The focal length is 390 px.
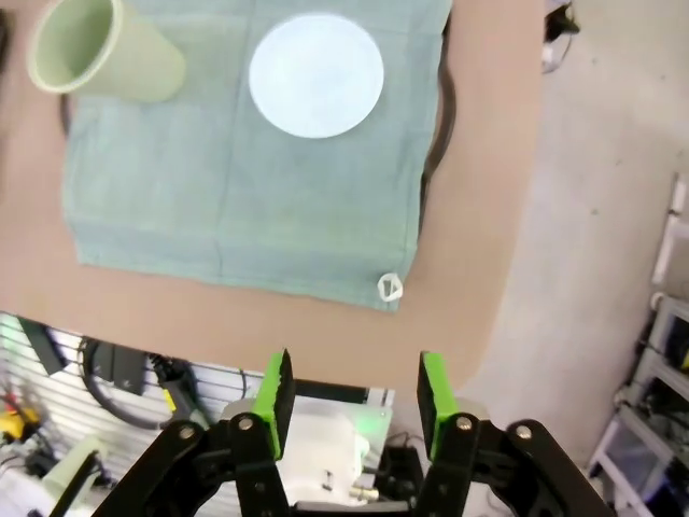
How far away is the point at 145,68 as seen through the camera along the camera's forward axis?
26.5cm

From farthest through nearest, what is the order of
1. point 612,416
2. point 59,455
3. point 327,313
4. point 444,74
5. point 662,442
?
point 612,416
point 662,442
point 59,455
point 327,313
point 444,74

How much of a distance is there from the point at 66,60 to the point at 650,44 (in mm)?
1933

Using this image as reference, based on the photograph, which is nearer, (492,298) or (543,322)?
(492,298)

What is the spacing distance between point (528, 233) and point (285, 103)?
1233mm

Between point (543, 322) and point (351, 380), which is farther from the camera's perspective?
point (543, 322)

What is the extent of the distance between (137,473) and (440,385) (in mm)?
98

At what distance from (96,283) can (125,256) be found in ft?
0.199

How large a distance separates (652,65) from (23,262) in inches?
81.61

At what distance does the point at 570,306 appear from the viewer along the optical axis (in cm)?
140.4

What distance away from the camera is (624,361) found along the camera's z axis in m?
1.487

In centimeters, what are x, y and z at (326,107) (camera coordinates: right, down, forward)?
(-2.0, -13.6, 31.6)

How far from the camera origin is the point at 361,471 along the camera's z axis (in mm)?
561

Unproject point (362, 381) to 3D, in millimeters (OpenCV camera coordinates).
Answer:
(15, 136, 448)

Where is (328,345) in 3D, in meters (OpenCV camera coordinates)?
(-0.023, 0.088, 0.434)

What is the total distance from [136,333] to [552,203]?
4.493 ft

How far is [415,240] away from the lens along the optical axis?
0.382m

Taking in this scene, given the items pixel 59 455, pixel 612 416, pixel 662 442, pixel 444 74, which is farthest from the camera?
pixel 612 416

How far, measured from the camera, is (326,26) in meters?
0.298

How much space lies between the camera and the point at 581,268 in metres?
1.366

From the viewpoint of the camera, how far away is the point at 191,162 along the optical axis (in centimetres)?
37.0

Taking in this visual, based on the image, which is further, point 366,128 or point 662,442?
point 662,442

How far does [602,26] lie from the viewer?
111.1 centimetres
